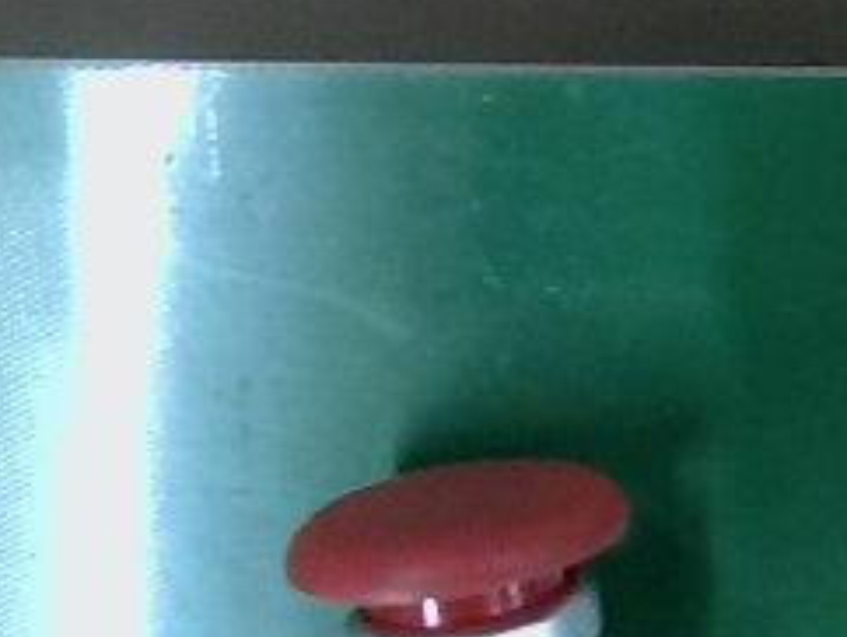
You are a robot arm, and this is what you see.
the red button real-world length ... 36 mm
